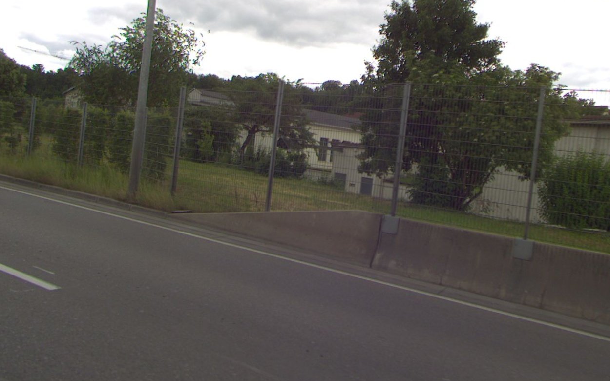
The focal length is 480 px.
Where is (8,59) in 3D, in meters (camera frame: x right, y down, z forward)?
(-38.42, -16.34, 63.93)

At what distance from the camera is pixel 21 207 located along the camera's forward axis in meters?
9.15

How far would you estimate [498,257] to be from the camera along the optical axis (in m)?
6.72

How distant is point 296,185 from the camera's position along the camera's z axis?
18.6 meters

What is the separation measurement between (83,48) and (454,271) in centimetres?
4259

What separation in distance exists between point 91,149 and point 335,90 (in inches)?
403

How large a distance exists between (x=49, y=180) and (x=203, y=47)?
37.2 meters

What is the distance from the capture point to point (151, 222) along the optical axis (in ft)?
30.7

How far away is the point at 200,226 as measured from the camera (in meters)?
9.33

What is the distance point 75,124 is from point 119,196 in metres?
6.51

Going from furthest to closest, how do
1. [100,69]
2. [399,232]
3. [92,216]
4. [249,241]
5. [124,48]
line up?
[124,48]
[100,69]
[92,216]
[249,241]
[399,232]

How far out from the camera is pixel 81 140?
1370 centimetres

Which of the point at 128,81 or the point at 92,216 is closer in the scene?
the point at 92,216

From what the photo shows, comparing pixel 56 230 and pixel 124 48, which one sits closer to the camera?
pixel 56 230

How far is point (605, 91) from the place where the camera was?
6041 millimetres

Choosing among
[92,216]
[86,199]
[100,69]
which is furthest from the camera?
[100,69]

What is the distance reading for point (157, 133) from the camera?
13730 mm

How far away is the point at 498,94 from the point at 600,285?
9.11 meters

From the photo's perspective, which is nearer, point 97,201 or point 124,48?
point 97,201

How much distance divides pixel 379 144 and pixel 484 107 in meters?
4.22

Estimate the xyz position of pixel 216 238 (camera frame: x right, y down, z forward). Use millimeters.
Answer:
(-1542, 790, 8547)

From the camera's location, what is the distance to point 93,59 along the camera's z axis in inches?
1643

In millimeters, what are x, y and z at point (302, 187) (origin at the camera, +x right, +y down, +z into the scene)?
(-84, -103, 18021)
